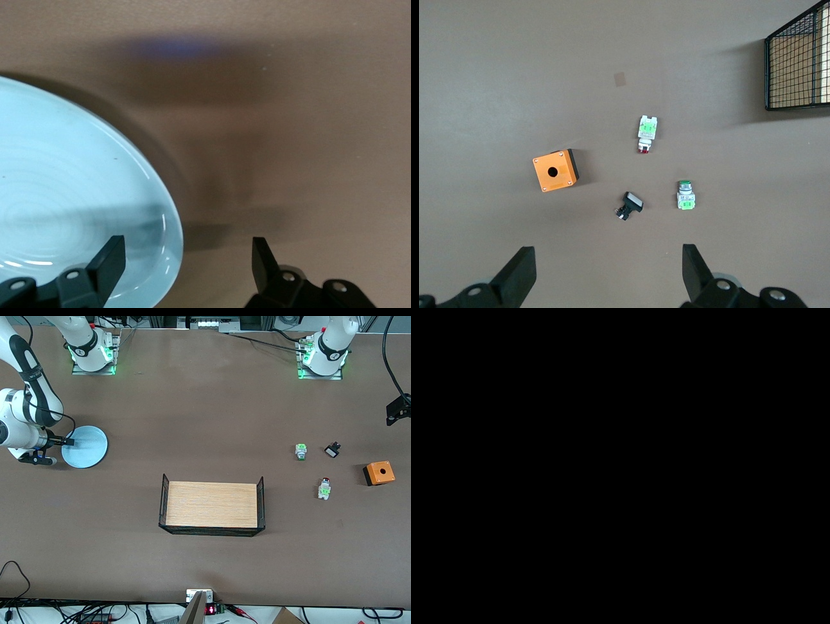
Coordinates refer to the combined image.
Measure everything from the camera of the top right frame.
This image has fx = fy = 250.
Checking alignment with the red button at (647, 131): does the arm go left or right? Right, as far as I can tell.
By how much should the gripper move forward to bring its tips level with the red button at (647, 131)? The red button at (647, 131): 39.8 centimeters.
